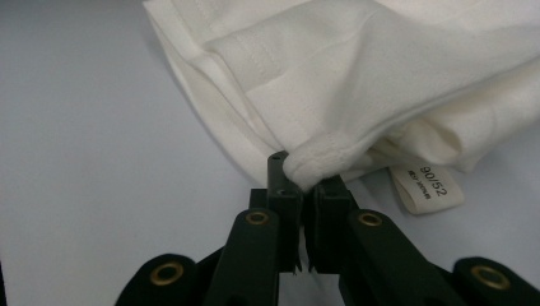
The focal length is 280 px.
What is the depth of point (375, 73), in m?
0.084
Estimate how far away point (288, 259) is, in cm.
7.8
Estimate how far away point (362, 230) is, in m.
0.064
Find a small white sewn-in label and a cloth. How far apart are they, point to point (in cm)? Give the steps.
Small white sewn-in label: pixel (429, 193), depth ≈ 10.8 cm
Cloth: pixel (368, 86), depth ≈ 8.2 cm
Difference in the image plane ≈ 4.9 cm
Depth difference = 10.8 − 8.2 = 2.6 cm
Total distance = √(difference in the image plane² + depth difference²) = √(4.9² + 2.6²) = 5.5 cm
